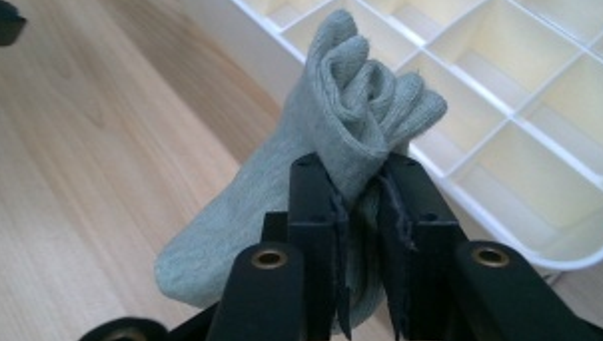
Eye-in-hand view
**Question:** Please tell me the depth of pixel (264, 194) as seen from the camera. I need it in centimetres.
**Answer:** Roughly 11.2cm.

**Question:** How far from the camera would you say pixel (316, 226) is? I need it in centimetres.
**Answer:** It's about 7.3cm away.

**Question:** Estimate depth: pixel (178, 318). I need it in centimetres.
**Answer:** Depth: 21.8cm.

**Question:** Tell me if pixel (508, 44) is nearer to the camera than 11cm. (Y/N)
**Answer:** N

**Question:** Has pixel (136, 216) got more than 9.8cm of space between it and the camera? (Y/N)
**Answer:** Y

